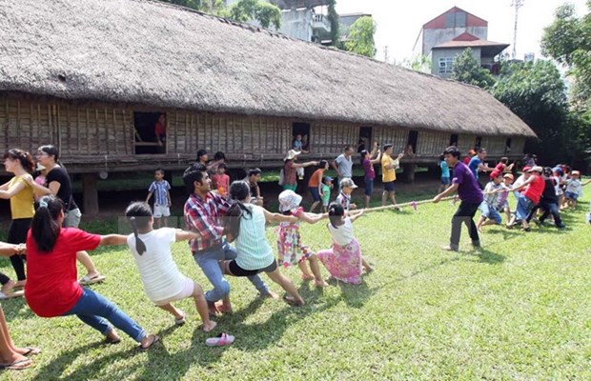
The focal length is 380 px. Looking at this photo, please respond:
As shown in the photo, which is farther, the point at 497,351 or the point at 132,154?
the point at 132,154

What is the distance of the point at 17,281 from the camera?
183 inches

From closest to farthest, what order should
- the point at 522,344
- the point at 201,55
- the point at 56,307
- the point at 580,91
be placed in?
1. the point at 56,307
2. the point at 522,344
3. the point at 201,55
4. the point at 580,91

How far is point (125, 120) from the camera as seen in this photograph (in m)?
8.60

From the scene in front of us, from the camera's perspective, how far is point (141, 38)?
932 centimetres

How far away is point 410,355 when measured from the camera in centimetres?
337

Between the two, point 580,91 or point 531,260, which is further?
point 580,91

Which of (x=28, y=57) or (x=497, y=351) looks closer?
(x=497, y=351)

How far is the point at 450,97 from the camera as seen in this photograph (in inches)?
708

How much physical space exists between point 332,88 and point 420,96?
17.5 feet

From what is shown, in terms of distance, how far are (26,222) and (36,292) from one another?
6.47 feet

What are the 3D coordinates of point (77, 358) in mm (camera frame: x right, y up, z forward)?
(-1871, -1445, 3262)

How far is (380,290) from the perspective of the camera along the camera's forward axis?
4.75 meters

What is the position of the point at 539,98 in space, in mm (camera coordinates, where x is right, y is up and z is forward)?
(14840, 5605, 23141)

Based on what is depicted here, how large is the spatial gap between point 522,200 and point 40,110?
10.2 m

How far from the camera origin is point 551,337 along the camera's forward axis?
145 inches

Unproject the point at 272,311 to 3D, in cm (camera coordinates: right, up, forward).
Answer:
(-25, -132, 414)

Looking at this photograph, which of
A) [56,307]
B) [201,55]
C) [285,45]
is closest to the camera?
[56,307]

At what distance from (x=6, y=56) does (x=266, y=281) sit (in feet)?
20.1

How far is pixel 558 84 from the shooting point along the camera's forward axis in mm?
22547

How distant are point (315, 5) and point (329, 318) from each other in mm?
42034

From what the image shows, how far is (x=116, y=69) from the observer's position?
7.86 metres

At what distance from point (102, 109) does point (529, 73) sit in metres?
25.3
